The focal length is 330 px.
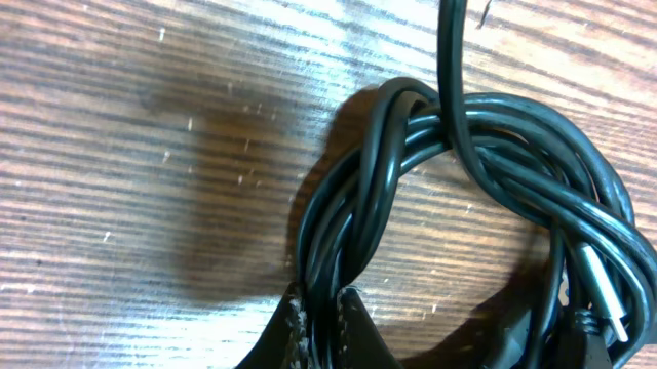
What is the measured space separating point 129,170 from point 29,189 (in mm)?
25

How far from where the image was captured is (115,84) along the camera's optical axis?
0.276ft

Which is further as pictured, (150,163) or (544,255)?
(544,255)

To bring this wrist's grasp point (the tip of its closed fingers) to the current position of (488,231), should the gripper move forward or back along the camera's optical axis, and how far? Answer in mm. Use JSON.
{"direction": "forward", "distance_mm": 18}

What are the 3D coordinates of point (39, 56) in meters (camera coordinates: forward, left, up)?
(0.080, 0.070, 0.031)

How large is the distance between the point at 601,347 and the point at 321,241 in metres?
0.089

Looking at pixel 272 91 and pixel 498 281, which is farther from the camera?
pixel 498 281

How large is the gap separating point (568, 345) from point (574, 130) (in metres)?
0.065

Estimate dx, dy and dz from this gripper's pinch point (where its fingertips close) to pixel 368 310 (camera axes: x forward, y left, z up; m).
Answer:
(0.015, -0.014, -0.008)

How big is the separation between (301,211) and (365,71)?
0.045m

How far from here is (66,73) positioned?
0.082 m

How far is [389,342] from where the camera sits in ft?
0.377

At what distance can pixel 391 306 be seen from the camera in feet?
0.368

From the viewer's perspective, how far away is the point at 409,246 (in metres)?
0.109

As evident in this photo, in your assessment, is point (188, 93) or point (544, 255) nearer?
point (188, 93)

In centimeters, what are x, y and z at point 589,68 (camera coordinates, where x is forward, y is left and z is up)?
(10.8, -8.5, 3.8)

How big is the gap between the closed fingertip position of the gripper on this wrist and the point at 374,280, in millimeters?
21

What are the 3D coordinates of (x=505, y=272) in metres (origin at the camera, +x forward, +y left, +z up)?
(0.118, -0.063, -0.031)

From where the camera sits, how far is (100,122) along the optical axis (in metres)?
0.085

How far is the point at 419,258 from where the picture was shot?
4.34 inches

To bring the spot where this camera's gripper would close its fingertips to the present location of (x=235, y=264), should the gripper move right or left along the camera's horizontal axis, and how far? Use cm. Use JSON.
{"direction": "left", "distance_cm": 2.7}

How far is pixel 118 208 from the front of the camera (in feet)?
0.296

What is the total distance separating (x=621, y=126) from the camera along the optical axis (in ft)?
0.376
